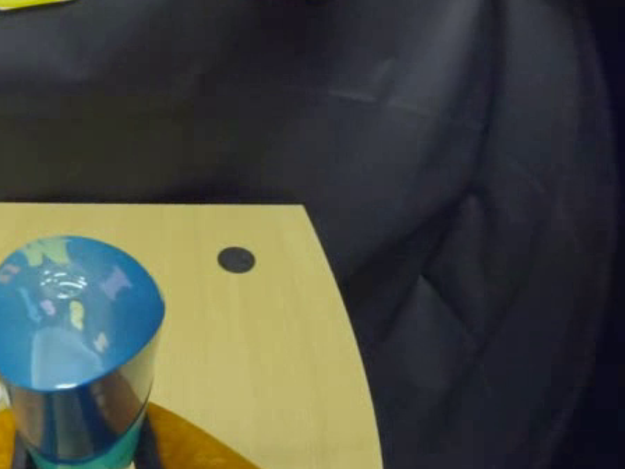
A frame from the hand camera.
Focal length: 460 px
> How far does the camera sit from the point at [190, 461]? Answer in inches. Leave out the unit.
4
> Compare the point at [16, 310] with the point at [161, 197]: which one is closer to the camera?
point at [16, 310]
> In this picture, how far from the camera is the point at [46, 311]? Answer in inches. Leave out the unit.
3
> How far from the camera would you say the point at [179, 126] is? Answer in inches. Leave out the unit.
26
> Distance of the point at [416, 270] from the lens? Answer in inches. Leave out the unit.
42
